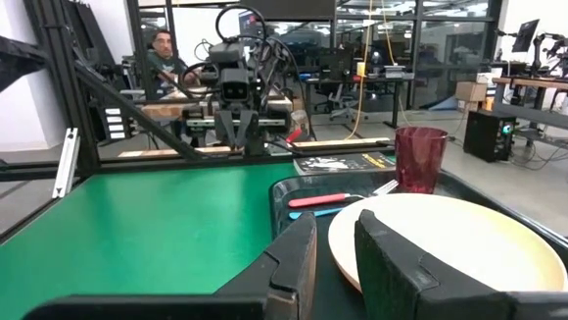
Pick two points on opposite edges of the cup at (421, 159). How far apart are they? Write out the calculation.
Physical span ≈ 7.3 cm
Edges: (395, 158), (440, 161)
Span in pixels = √((440 - 395)² + (161 - 158)²) = 45 px
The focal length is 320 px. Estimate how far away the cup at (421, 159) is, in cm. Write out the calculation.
Distance = focal length × physical span / span in pixels = 320 × 7.3 / 45 = 51.9 cm
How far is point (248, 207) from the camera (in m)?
0.54
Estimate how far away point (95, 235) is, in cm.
45.6
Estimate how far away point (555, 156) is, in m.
3.62
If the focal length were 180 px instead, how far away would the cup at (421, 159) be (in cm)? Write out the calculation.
Distance = focal length × physical span / span in pixels = 180 × 7.3 / 45 = 29.2 cm
